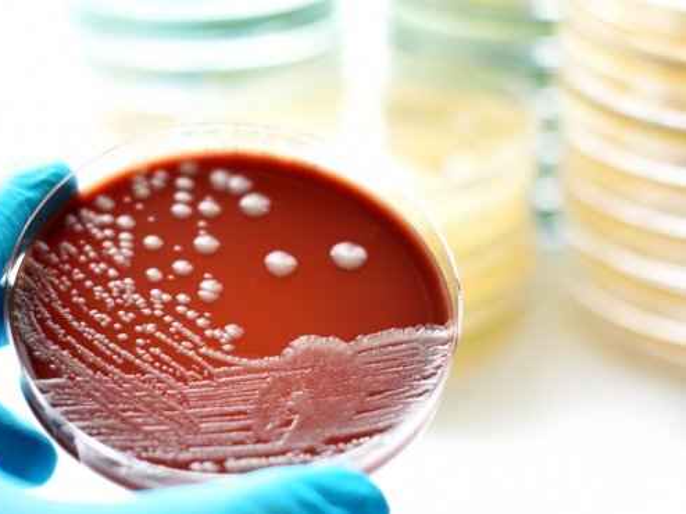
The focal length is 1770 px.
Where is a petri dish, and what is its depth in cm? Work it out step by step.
Position in the image: (231, 307)
Endpoints: (6, 307), (460, 307)
Size in the image = 460 − 6 = 454 px
Physical size ≈ 9.1 cm
Depth = focal length × physical size ÷ size in the image = 1770 × 9.1 ÷ 454 = 35.5 cm
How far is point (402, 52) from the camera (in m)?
0.50
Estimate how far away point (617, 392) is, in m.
0.47
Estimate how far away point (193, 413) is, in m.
0.34
